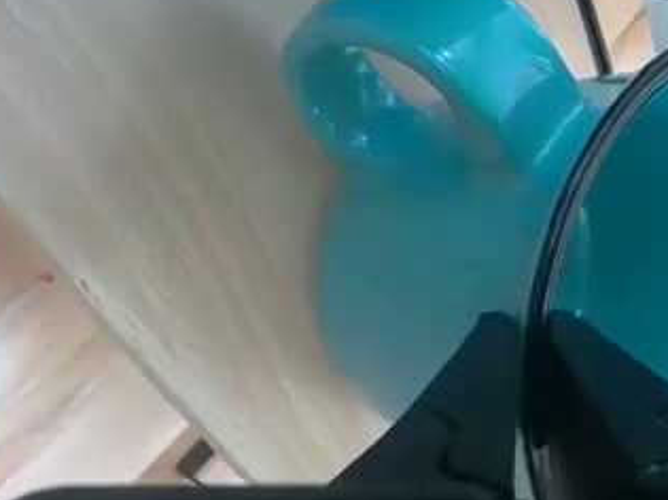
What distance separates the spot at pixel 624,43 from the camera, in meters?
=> 0.528
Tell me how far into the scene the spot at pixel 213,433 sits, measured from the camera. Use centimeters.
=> 17.6
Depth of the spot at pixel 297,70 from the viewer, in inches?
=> 5.6
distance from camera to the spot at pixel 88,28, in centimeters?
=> 14.4
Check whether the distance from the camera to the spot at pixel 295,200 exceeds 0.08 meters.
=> yes
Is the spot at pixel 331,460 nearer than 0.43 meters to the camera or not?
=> yes
